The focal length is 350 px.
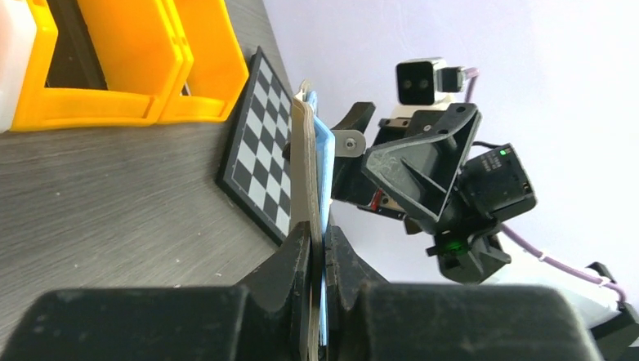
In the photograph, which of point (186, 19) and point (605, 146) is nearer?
point (186, 19)

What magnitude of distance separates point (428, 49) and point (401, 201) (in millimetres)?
585

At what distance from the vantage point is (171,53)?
0.29m

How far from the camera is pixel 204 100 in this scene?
37.2 centimetres

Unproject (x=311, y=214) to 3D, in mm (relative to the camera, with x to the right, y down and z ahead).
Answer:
(-3, 12, 127)

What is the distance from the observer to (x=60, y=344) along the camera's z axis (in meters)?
0.03

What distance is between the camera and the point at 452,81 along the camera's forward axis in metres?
0.33

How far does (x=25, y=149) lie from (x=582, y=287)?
562 mm

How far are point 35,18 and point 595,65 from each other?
0.83m

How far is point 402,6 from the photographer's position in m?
0.72

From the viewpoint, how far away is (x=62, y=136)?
26.5cm

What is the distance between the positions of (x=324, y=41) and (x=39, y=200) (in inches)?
25.63

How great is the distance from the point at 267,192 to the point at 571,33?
641 mm

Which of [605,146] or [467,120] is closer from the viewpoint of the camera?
[467,120]

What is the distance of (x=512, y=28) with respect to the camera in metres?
0.68

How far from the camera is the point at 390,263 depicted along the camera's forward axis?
854mm

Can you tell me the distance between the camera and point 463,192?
1.131 feet

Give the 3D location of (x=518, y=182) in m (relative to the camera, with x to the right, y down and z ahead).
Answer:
(0.184, 0.002, 0.323)

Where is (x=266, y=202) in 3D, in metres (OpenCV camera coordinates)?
(-0.074, 0.032, 0.493)

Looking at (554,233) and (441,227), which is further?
(554,233)

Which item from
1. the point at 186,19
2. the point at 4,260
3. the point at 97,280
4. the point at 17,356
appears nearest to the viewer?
the point at 17,356

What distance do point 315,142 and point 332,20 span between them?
705mm

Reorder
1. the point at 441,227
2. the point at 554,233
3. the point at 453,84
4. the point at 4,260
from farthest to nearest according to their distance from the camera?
the point at 554,233, the point at 441,227, the point at 453,84, the point at 4,260
